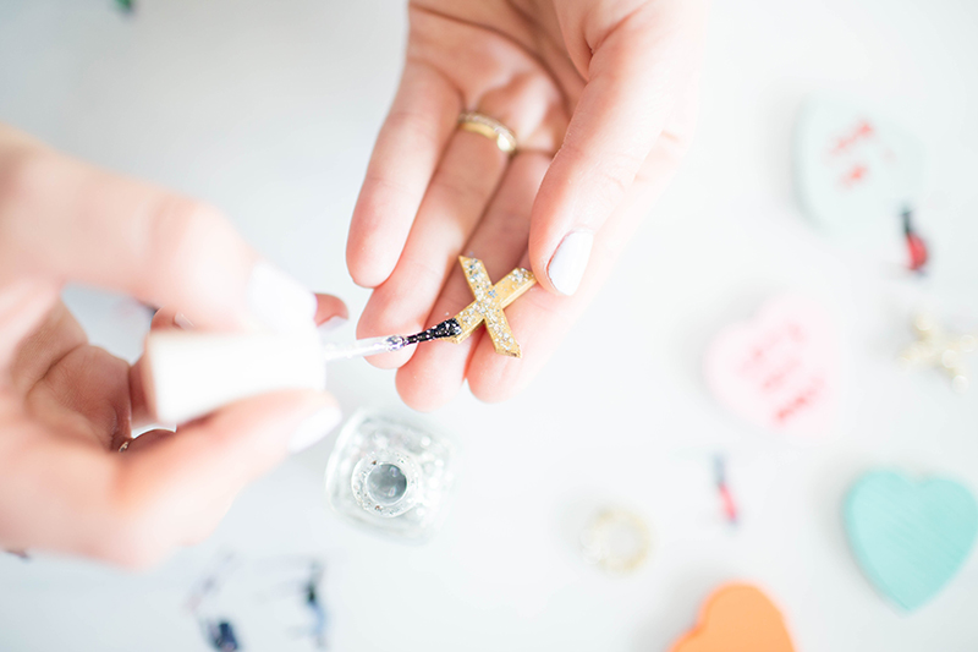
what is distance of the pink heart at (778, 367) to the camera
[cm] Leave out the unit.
24.8
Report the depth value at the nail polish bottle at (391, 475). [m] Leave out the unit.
0.209
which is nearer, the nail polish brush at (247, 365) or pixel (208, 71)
nail polish brush at (247, 365)
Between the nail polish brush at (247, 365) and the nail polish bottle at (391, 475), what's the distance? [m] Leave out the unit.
0.082
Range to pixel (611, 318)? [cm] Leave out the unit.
25.2
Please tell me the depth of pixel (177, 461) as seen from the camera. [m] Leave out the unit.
0.138
